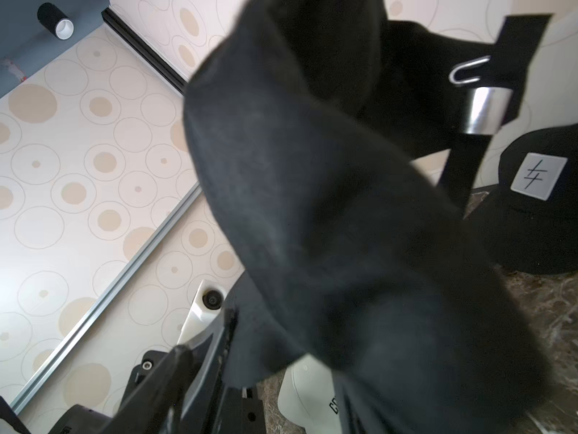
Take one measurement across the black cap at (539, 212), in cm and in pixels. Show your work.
Physical size ≈ 18.6 cm
Endpoints: (539, 130), (539, 273)
Size in pixels = 273 - 130 = 143 px
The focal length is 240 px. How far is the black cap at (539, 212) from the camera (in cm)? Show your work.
Distance = focal length · physical size / size in pixels = 240 · 18.6 / 143 = 31.2 cm
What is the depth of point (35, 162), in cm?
64.6
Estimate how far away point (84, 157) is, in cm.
68.7
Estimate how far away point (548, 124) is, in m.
0.358
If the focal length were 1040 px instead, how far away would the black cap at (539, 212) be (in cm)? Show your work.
Distance = focal length · physical size / size in pixels = 1040 · 18.6 / 143 = 135.3 cm
